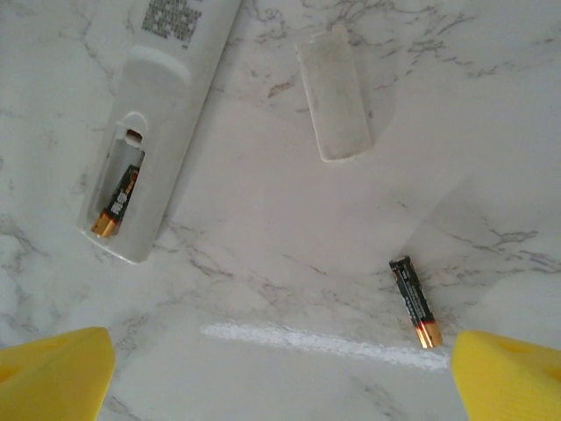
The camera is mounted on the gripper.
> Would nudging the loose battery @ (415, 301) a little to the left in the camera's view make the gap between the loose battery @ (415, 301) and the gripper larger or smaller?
smaller
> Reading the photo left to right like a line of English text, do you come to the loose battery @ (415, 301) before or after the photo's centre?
after
